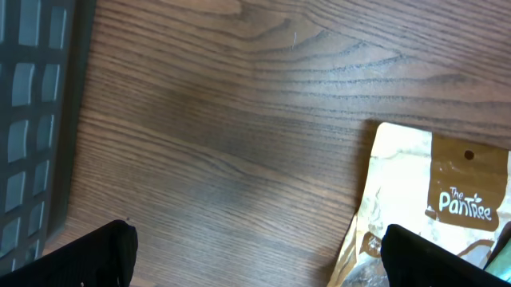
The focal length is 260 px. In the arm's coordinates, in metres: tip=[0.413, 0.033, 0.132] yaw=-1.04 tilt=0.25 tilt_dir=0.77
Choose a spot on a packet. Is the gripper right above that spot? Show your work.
Packet: pixel (437, 191)
Spot straight below the gripper: (265, 149)
Gap right in the picture ~ 0.130 m
Gap up in the picture ~ -0.020 m
Picture right, in the arm's axes = (cos(yaw), sin(yaw)) = (cos(-1.04), sin(-1.04)) = (0.506, -0.862)
Picture up, in the arm's axes = (-sin(yaw), cos(yaw)) = (0.862, 0.506)
Move = gap right * picture right + gap up * picture up = 0.130 * (0.506, -0.862) + (-0.020) * (0.862, 0.506) = (0.049, -0.122) m
New position = tip + move = (0.413, 0.033) + (0.049, -0.122) = (0.462, -0.089) m
Distance to move = sqrt(0.049**2 + (-0.122)**2) = 0.131 m
Lined up (within 0.02 m)? 0.131 >= 0.02, so no
